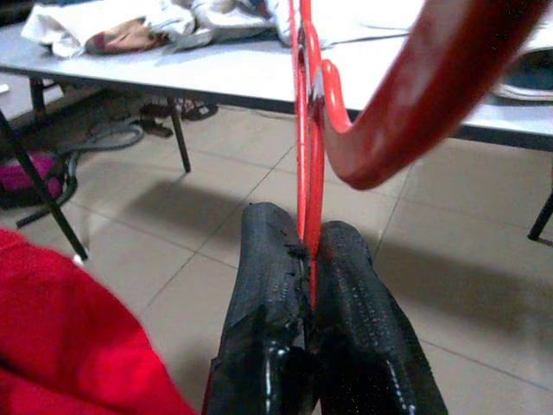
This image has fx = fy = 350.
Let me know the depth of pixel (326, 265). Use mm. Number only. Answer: 71
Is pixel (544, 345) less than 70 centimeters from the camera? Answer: No.
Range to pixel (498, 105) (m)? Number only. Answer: 0.336
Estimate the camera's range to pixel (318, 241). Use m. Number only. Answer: 0.082
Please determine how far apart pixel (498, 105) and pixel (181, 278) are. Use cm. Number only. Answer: 95.5
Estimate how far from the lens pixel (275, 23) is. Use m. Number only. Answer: 0.540
